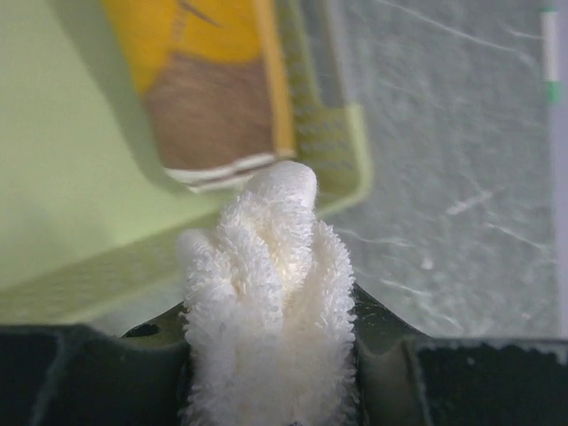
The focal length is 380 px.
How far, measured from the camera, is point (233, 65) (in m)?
0.232

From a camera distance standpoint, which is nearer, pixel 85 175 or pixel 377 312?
pixel 377 312

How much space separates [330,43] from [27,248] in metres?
0.232

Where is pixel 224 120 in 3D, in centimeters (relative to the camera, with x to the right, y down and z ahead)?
(-3.5, -5.7, 23.7)

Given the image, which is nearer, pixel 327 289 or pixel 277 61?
pixel 327 289

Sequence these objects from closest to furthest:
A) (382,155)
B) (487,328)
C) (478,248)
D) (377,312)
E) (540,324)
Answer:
(377,312) → (382,155) → (478,248) → (487,328) → (540,324)

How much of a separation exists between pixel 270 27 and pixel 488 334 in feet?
1.604

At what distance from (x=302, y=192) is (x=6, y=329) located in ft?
0.245

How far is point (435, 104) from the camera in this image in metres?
0.402

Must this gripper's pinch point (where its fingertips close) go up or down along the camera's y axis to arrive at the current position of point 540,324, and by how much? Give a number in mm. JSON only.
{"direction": "down", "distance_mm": 159}

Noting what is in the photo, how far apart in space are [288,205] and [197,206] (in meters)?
0.208

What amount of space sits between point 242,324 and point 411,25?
38.4cm

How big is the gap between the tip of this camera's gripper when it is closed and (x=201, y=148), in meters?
0.118

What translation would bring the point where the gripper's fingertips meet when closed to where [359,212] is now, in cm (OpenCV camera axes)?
(7.1, -1.9, 22.6)

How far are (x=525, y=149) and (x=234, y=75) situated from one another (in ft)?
1.440

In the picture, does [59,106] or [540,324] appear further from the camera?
[540,324]

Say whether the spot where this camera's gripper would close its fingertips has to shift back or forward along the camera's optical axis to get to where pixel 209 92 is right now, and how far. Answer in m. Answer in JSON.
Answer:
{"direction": "forward", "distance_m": 0.078}

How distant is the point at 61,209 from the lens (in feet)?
0.846

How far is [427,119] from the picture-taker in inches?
15.71

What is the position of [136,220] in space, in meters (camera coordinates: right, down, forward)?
(-0.104, 0.005, 0.278)

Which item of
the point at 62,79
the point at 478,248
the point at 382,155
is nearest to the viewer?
the point at 62,79

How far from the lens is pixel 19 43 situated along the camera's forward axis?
0.237 m

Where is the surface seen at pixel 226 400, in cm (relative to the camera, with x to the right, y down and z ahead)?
(-1.1, 3.6, 7.4)

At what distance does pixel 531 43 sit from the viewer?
0.464m

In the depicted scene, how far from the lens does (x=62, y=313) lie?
0.660ft

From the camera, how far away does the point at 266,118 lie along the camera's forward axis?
254 millimetres

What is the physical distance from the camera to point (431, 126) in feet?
1.326
